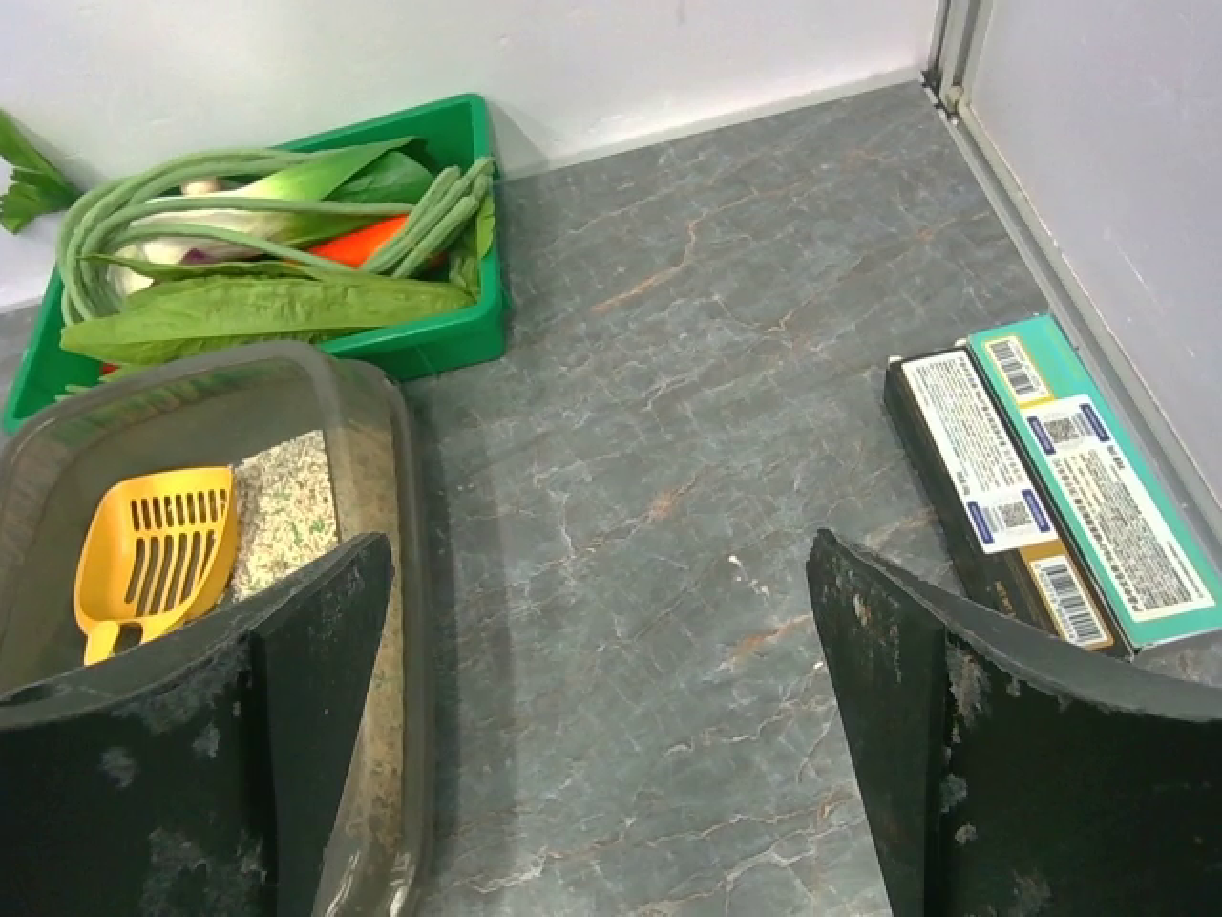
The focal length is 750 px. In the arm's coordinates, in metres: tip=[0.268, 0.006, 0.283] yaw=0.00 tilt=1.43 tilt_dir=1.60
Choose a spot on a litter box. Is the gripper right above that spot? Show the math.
Litter box: at (214, 409)
Going straight down, the gripper lands at: (715, 768)
Error right in the image ≈ -0.299 m
Error up in the image ≈ 0.221 m
Image right, in the arm's axes = (cos(yaw), sin(yaw)) = (cos(0.00), sin(0.00)) = (1.000, 0.000)
Image up, in the arm's axes = (-sin(yaw), cos(yaw)) = (0.000, 1.000)
Move = error right · image right + error up · image up = -0.299 · (1.000, 0.000) + 0.221 · (0.000, 1.000) = (-0.299, 0.221) m
Goal = tip + move = (0.268, 0.006) + (-0.299, 0.221) = (-0.031, 0.227) m
Distance to move = √((-0.299)² + 0.221²) = 0.372 m
Lined up (within 0.02 m)? 0.372 ≥ 0.02, so no
